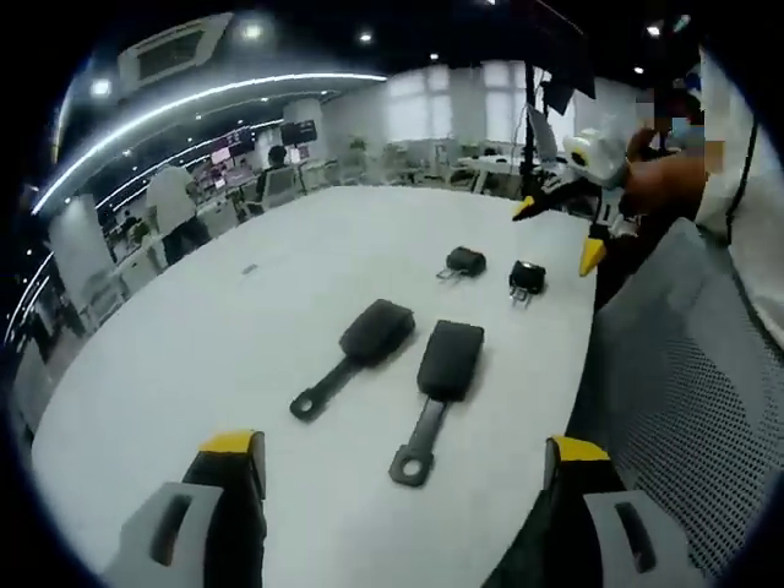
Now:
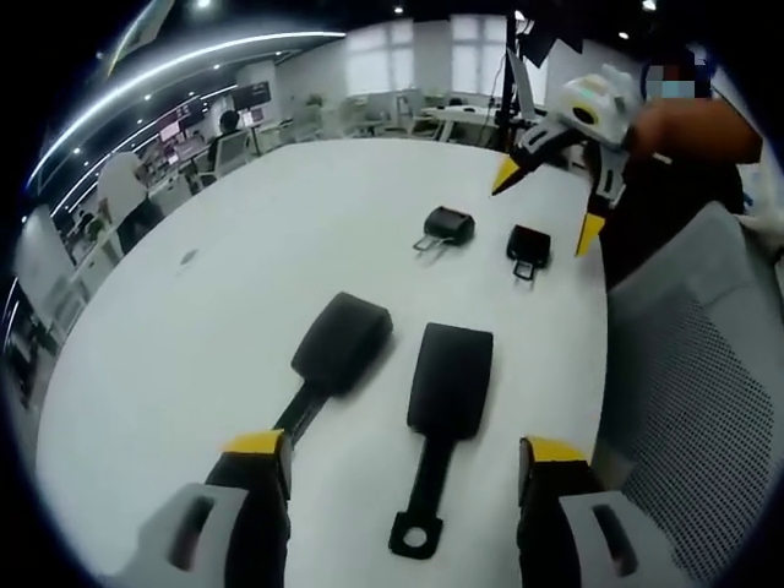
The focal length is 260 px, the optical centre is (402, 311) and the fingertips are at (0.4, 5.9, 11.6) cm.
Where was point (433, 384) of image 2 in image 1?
[437, 360]
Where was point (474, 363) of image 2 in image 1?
[468, 347]
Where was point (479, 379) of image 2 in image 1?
[470, 357]
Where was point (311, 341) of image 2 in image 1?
[355, 328]
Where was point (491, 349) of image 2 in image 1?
[482, 339]
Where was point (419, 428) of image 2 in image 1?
[424, 389]
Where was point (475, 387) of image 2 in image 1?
[466, 363]
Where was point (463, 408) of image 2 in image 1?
[456, 377]
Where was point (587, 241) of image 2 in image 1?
[586, 259]
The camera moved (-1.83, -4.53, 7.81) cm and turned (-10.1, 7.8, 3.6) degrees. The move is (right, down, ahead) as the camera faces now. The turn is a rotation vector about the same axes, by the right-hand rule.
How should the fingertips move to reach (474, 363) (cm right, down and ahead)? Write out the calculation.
Match in image 1: (468, 347)
Lens distortion: small
Corrected for the turn = (468, 347) rotated by (10.1, -7.8, -3.6) degrees = (432, 298)
Disparity in y = 298 - 363 = -65 px
Pixels from centre = 298 - 311 = -13 px
Depth = (focal length * move down - pixels from centre * move ahead) / disparity = (260 * (-4.53) - (-13) * 7.81) / (-65) = (-1177.8 - (-101.53)) / (-65) = -1076.27 / (-65) = 16.6 cm
Right of the camera ≈ 4.8 cm
Down from the camera ≈ 3.4 cm
From the fingertips = (right, down, depth) - fingertips = (4.8, 3.4, 16.6) - (0.4, 5.9, 11.6) = (4.4, -2.5, 5.0) cm
Between the fingers? no
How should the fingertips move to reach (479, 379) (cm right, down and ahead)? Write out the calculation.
Match in image 1: (470, 357)
Lens distortion: small
Corrected for the turn = (470, 357) rotated by (10.1, -7.8, -3.6) degrees = (434, 307)
Disparity in y = 307 - 379 = -72 px
Pixels from centre = 307 - 311 = -4 px
Depth = (focal length * move down - pixels from centre * move ahead) / disparity = (260 * (-4.53) - (-4) * 7.81) / (-72) = (-1177.8 - (-31.24)) / (-72) = -1146.56 / (-72) = 15.9 cm
Right of the camera ≈ 5.0 cm
Down from the camera ≈ 4.4 cm
From the fingertips = (right, down, depth) - fingertips = (5.0, 4.4, 15.9) - (0.4, 5.9, 11.6) = (4.6, -1.5, 4.3) cm
Between the fingers? no
